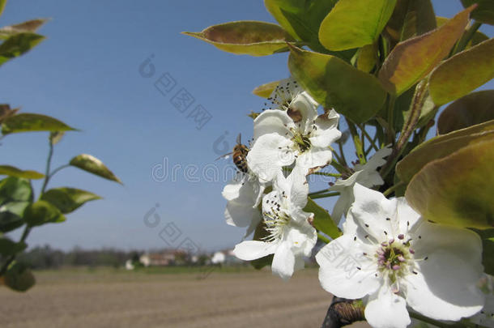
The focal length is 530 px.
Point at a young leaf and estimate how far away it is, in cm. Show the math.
Pixel: (245, 37)
Endpoints: (183, 33), (292, 40)
Apparent span = sqrt((292 - 183)**2 + (40 - 33)**2) = 109 px
Physical span ~ 3.4 cm
Distance = focal length * physical span / apparent span = 530 * 3.4 / 109 = 16.5 cm
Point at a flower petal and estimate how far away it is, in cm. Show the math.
Pixel: (445, 273)
Endpoints: (445, 226), (446, 319)
Apparent span = sqrt((446 - 445)**2 + (319 - 226)**2) = 93 px
Physical span ~ 2.0 cm
Distance = focal length * physical span / apparent span = 530 * 2.0 / 93 = 11.4 cm
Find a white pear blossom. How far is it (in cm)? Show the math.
Pixel: (283, 227)
Endpoints: (273, 273), (296, 170)
Apparent span = sqrt((296 - 273)**2 + (273 - 170)**2) = 106 px
Physical span ~ 2.7 cm
Distance = focal length * physical span / apparent span = 530 * 2.7 / 106 = 13.5 cm
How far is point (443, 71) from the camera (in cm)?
13.0
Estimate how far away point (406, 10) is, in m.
0.158
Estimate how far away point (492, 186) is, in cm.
10.7
